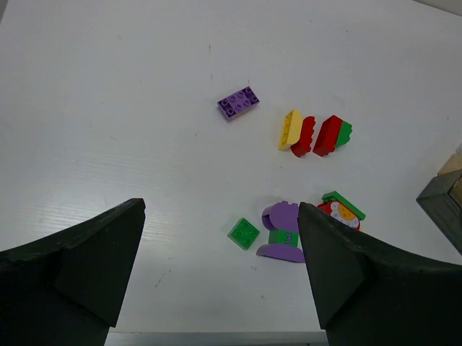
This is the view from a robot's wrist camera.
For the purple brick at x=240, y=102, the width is 32 mm.
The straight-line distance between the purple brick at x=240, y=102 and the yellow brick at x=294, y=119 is 88 mm.
